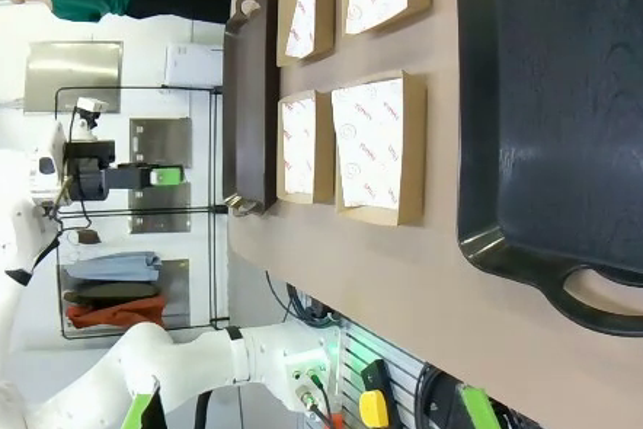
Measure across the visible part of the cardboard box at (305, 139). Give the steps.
Actual size: about 14.6 cm
Endpoints: (305, 93), (305, 202)
Size in the image = 202 - 93 = 109 px
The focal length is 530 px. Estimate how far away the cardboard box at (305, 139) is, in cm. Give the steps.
Distance = focal length * actual size / size in the image = 530 * 14.6 / 109 = 71.0 cm
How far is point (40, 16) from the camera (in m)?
3.367
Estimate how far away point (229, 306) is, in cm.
431.7
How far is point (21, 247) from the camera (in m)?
0.688
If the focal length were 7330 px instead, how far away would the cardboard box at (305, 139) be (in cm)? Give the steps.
Distance = focal length * actual size / size in the image = 7330 * 14.6 / 109 = 981.8 cm
